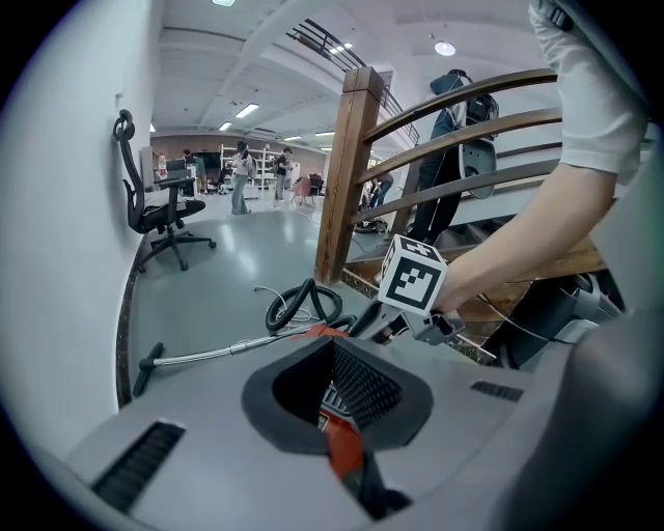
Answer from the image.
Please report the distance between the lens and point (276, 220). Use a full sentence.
Measured from the camera, point (276, 220) is 223.6 centimeters away.
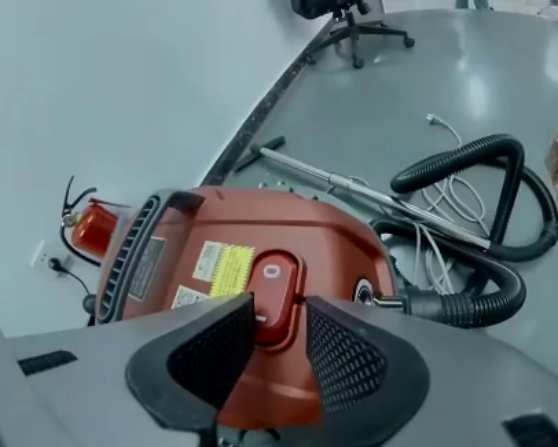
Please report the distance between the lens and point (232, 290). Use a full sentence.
Measured from the camera, point (232, 290) is 14.3 centimeters away.
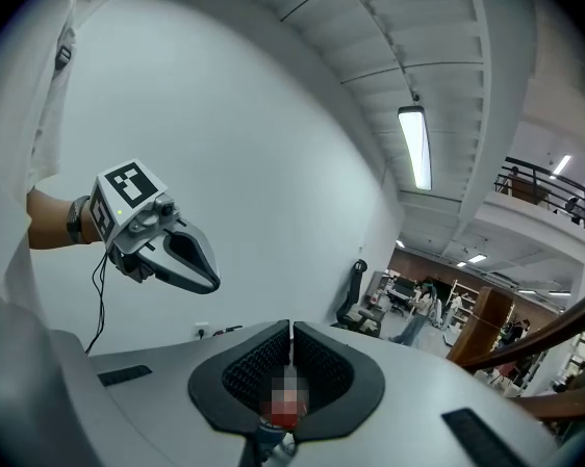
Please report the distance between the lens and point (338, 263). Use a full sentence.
Measured from the camera, point (338, 263) is 169.3 centimeters away.
